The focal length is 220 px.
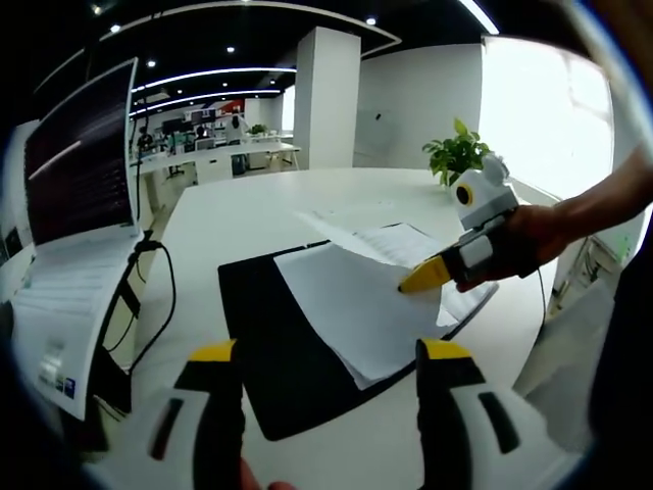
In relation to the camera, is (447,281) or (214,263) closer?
(447,281)

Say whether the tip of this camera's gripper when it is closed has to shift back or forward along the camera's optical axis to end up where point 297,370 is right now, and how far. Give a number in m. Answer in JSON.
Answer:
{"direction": "forward", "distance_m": 0.104}

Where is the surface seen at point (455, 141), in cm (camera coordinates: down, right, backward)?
(-48.0, 58.5, -78.6)

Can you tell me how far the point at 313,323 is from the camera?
281 millimetres

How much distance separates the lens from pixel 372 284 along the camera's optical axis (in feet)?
1.15

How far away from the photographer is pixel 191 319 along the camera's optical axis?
0.858ft

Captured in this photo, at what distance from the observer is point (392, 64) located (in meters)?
2.40

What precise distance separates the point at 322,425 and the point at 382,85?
3864 millimetres

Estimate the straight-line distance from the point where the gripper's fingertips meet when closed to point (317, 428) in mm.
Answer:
136

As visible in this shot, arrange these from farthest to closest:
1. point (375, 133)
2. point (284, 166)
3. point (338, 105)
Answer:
point (284, 166) > point (375, 133) > point (338, 105)

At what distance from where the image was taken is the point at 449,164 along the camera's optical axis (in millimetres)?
821

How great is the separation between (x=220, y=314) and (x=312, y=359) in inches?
5.97

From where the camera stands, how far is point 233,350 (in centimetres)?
9.1

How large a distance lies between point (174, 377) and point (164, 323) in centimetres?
10.1

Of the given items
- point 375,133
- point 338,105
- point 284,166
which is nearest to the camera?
point 338,105

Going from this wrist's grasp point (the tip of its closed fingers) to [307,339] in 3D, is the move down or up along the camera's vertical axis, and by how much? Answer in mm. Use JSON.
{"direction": "down", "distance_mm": 63}

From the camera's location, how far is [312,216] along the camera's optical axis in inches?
23.10

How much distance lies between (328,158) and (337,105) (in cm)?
79.8

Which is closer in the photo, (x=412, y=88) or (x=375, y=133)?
(x=412, y=88)

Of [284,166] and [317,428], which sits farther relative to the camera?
[284,166]

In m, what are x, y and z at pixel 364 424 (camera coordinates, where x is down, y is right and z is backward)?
(0.186, 0.037, -0.164)

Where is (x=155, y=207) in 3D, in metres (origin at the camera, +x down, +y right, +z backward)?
(-0.538, -2.497, -2.316)

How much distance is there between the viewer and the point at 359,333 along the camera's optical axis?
268mm

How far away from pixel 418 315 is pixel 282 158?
5.05m

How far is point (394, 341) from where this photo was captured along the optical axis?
0.25 metres

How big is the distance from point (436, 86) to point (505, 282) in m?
2.93

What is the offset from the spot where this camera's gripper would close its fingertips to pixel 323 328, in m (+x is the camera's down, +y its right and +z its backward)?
(0.053, -0.011, -0.159)
